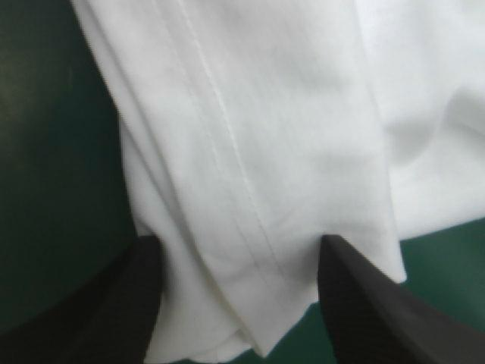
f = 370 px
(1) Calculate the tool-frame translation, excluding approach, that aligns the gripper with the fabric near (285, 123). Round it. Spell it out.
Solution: one centimetre right, four centimetres up
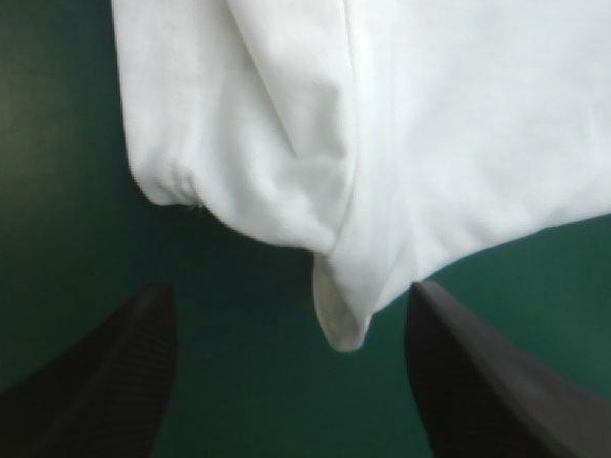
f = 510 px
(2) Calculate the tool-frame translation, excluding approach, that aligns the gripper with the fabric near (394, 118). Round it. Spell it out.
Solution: three centimetres right, four centimetres up
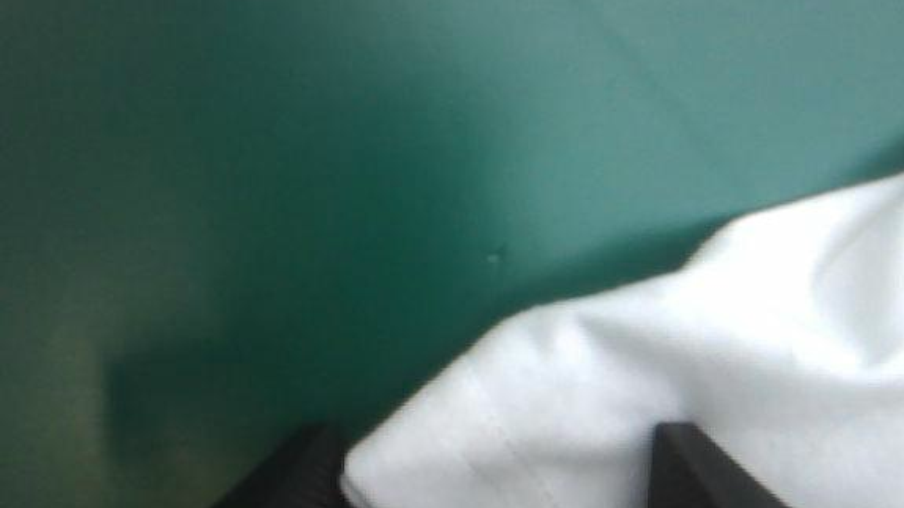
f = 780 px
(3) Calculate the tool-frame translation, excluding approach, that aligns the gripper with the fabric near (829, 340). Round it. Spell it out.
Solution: five centimetres right, two centimetres up
